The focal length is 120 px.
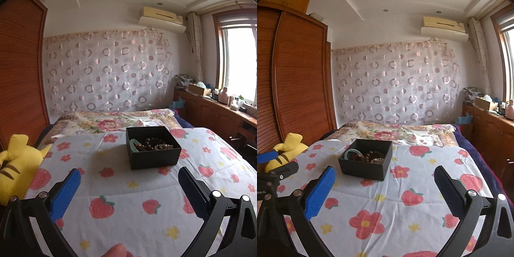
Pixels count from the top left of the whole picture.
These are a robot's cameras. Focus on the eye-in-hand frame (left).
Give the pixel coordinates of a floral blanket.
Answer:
(114, 120)

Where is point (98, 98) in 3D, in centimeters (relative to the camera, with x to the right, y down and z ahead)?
(-52.8, -52.9, 203.8)

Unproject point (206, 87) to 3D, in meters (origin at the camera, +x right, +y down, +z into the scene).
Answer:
(1.267, -0.692, 1.616)

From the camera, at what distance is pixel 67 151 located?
1.153 feet

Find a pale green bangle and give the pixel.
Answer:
[135,143]

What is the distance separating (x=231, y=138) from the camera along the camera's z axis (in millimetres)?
783

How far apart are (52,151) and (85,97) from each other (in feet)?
5.970

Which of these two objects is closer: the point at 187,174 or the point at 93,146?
the point at 187,174

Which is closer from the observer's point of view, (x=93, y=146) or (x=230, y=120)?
(x=93, y=146)

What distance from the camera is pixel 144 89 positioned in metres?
2.112

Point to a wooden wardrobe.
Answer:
[11, 79]

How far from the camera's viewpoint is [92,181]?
0.824 feet

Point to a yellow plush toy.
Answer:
(14,168)

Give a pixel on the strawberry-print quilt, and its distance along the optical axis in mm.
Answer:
(122,190), 233 mm

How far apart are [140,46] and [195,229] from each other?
228.8cm

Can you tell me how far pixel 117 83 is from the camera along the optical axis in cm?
199.1

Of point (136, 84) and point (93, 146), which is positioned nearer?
point (93, 146)

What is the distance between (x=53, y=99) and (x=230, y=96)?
281.3 centimetres

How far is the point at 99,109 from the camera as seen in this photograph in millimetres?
2127

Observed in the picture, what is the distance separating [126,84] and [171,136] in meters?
1.883

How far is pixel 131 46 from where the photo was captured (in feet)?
5.712

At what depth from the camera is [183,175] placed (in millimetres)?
95

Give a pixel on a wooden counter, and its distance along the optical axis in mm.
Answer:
[228, 112], 1054 mm
